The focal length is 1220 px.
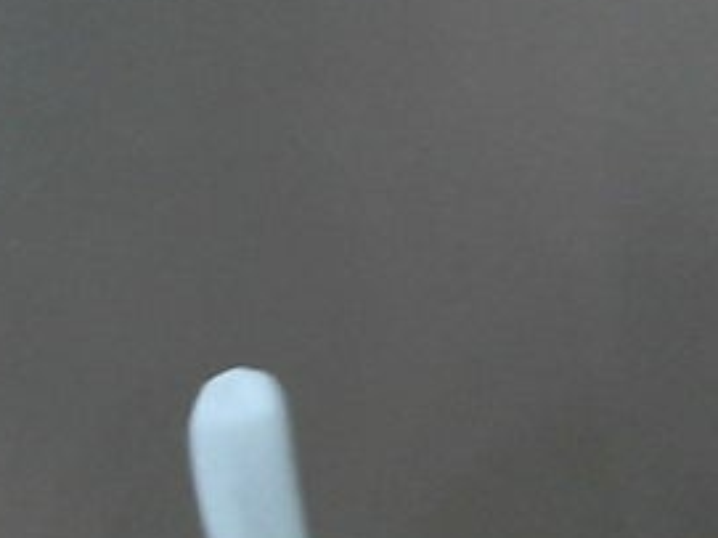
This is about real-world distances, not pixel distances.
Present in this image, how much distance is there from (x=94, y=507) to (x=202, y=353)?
1.71 inches

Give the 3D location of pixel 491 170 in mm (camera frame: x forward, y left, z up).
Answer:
(267, -29, 21)

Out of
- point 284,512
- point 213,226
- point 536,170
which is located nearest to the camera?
point 284,512

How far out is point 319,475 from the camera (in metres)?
0.27

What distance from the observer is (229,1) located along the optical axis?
11.49 inches

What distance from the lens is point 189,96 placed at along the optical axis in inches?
11.46

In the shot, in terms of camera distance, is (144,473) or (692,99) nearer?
(692,99)

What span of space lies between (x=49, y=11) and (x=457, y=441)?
0.15 metres

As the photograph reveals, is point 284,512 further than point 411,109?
No

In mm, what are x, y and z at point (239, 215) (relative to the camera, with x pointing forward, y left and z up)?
(283, 27, 12)

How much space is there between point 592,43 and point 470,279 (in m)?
0.06

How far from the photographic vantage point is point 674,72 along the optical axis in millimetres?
258

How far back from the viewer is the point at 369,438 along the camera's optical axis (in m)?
0.27

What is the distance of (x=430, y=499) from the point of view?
10.23 inches

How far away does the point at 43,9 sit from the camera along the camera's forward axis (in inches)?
12.09

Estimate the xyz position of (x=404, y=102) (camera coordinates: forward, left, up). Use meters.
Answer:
(0.275, -0.010, 0.038)

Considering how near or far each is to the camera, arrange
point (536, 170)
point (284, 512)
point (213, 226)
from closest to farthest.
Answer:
point (284, 512) < point (536, 170) < point (213, 226)

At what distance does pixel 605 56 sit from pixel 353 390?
91 mm

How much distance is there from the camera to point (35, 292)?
0.30 m

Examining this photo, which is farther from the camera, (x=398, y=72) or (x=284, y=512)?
(x=398, y=72)

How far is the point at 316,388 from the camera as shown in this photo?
0.27 meters

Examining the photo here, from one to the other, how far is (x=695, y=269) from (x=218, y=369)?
0.351 ft

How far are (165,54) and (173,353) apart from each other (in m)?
0.07
